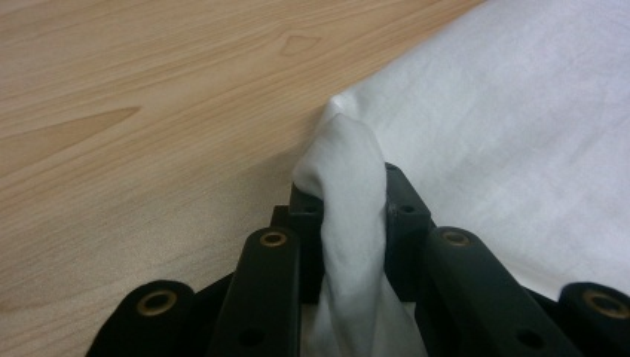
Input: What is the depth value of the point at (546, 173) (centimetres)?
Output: 11.0 centimeters
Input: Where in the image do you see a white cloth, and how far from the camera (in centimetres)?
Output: (349, 223), 8.0 centimeters
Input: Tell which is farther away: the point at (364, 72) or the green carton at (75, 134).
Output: not visible
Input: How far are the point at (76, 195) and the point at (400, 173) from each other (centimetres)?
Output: 10.7 centimeters
